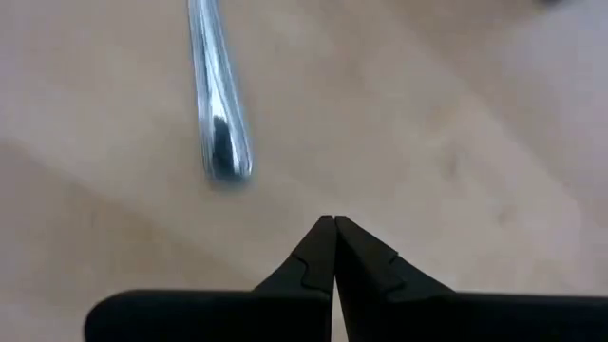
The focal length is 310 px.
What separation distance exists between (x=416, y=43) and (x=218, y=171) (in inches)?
4.70

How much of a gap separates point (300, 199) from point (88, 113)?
9.2 cm

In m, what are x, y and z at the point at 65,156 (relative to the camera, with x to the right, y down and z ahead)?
(-0.090, -0.006, 0.114)

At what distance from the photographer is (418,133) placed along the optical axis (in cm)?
16.3

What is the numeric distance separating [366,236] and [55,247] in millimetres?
116

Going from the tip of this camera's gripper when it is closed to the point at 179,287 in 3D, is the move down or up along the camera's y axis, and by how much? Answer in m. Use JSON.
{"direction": "down", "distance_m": 0.031}

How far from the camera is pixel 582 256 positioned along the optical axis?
0.211 metres

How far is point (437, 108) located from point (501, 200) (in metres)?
0.073

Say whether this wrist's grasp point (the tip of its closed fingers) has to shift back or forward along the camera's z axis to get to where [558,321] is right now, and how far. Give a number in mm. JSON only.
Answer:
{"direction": "back", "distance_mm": 74}

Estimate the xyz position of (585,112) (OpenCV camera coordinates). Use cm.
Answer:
(18.7, -4.0, 20.2)

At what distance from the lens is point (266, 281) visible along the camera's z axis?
2.41 inches

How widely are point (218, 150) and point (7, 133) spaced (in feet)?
0.241

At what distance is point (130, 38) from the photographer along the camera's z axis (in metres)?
0.119

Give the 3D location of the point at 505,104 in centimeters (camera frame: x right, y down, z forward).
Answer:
(11.9, -4.1, 18.1)

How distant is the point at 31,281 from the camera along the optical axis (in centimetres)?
11.3

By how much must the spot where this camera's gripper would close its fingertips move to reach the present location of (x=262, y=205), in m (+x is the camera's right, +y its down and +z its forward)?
(-0.030, -0.003, 0.030)

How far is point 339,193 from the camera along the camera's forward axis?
0.151 metres

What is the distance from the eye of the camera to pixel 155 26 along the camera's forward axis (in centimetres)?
12.1

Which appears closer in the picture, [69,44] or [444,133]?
[69,44]

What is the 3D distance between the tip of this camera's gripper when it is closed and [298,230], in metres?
0.040

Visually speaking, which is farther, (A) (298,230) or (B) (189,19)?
(A) (298,230)

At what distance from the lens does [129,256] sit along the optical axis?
0.123 metres

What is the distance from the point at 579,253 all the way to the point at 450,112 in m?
0.146

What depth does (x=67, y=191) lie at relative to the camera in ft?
0.378
